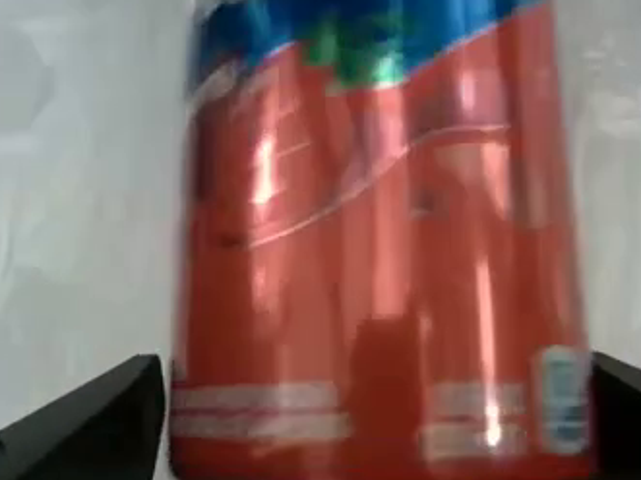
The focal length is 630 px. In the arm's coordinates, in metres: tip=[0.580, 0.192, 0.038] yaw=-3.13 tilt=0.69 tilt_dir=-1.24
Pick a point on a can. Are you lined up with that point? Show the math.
Can: pixel (380, 233)
Going straight down, the gripper lands at: (370, 396)
Offset right in the picture ≈ 0.008 m
Offset up in the picture ≈ 0.016 m
Picture right, in the arm's axes = (cos(yaw), sin(yaw)) = (cos(-3.13), sin(-3.13)) = (-1.000, -0.012)
Picture up, in the arm's axes = (-sin(yaw), cos(yaw)) = (0.012, -1.000)
Move = offset right × picture right + offset up × picture up = 0.008 × (-1.000, -0.012) + 0.016 × (0.012, -1.000) = (-0.008, -0.016) m
Target = tip + move = (0.580, 0.192) + (-0.008, -0.016) = (0.572, 0.176) m
Distance to move = √((-0.008)² + (-0.016)²) = 0.018 m
Lined up (within 0.02 m)? 0.018 < 0.02, so yes
